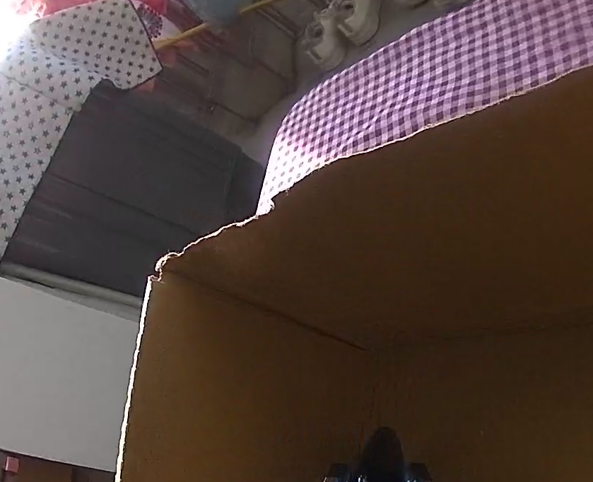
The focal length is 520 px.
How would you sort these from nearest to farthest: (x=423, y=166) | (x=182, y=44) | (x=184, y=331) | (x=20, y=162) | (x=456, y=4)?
1. (x=423, y=166)
2. (x=184, y=331)
3. (x=20, y=162)
4. (x=456, y=4)
5. (x=182, y=44)

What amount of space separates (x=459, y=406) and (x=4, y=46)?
109.0 centimetres

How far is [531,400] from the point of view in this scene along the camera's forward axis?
15.9 centimetres

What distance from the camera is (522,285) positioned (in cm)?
14.1

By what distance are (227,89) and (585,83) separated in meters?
1.634

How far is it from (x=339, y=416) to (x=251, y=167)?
1.124 meters

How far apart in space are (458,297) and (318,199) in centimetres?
6.2

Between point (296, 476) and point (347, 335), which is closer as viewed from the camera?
point (296, 476)

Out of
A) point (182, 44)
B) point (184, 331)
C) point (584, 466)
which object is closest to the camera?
point (584, 466)

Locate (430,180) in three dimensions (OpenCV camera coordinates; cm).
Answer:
(2.8, -1.3, 10.8)

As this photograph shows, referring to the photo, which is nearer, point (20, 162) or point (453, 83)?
point (453, 83)

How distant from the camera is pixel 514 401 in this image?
6.45 inches

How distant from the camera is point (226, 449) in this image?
171 millimetres

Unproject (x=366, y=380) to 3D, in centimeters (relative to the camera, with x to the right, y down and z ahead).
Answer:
(2.9, 5.8, 21.5)

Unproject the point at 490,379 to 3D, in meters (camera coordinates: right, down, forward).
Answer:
(0.069, 0.048, 0.175)

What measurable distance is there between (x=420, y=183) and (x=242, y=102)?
1.547m

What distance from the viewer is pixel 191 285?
0.177 meters

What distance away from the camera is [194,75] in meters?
1.607

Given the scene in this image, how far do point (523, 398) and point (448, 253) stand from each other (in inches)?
2.67

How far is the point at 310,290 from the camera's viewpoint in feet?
0.565

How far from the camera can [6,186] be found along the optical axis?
86.5 centimetres

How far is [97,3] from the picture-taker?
3.415ft

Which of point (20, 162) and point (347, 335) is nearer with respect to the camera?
point (347, 335)
